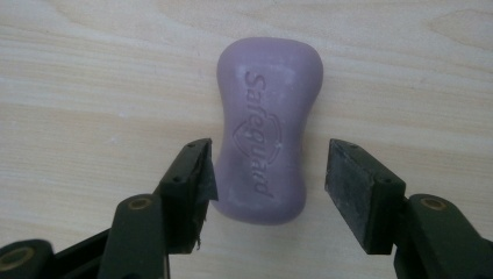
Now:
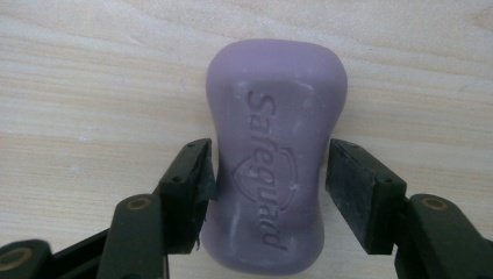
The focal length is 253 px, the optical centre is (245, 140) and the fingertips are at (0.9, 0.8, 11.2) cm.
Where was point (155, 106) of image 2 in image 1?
[178, 90]
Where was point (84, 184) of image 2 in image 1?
[119, 151]
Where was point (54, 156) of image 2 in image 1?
[98, 129]
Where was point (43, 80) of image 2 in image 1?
[96, 70]
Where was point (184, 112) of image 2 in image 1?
[200, 95]
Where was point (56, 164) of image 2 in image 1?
[99, 135]
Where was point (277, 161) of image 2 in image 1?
[266, 124]
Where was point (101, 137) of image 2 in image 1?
[136, 115]
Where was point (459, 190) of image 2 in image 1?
[426, 166]
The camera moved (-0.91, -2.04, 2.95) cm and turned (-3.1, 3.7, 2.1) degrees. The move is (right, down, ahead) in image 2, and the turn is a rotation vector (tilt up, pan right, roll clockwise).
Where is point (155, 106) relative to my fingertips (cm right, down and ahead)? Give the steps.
Match in image 1: (178, 90)
Lens distortion: small
With the camera's turn undone = (178, 90) rotated by (3.1, -3.7, -2.1) degrees = (157, 77)
Disparity in y = 77 − 106 = -29 px
Pixels from centre = 77 − 140 = -63 px
Depth = (focal length × move down − pixels from centre × move ahead) / disparity = (253 × (-2.04) − (-63) × 2.95) / (-29) = (-516.12 − (-185.85)) / (-29) = -330.27 / (-29) = 11.4 cm
Right of the camera = (x − centre x) × depth / focal length = (155 − 245) × 11.4 / 253 = -4.1 cm
Down from the camera = (y − centre y) × depth / focal length = (106 − 140) × 11.4 / 253 = -1.5 cm
From the fingertips = (right, down, depth) − fingertips = (-4.1, -1.5, 11.4) − (0.9, 0.8, 11.2) = (-5.0, -2.3, 0.2) cm
Between the fingers? no
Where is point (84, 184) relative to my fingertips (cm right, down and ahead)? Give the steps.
Match in image 1: (119, 151)
Lens distortion: small
With the camera's turn undone = (119, 151) rotated by (3.1, -3.7, -2.1) degrees = (98, 143)
Disparity in y = 143 − 184 = -41 px
Pixels from centre = 143 − 140 = 3 px
Depth = (focal length × move down − pixels from centre × move ahead) / disparity = (253 × (-2.04) − 3 × 2.95) / (-41) = (-516.12 − 8.85) / (-41) = -524.97 / (-41) = 12.8 cm
Right of the camera = (x − centre x) × depth / focal length = (84 − 245) × 12.8 / 253 = -8.1 cm
Down from the camera = (y − centre y) × depth / focal length = (184 − 140) × 12.8 / 253 = 2.2 cm
From the fingertips = (right, down, depth) − fingertips = (-8.1, 2.2, 12.8) − (0.9, 0.8, 11.2) = (-9.0, 1.4, 1.6) cm
Between the fingers? no
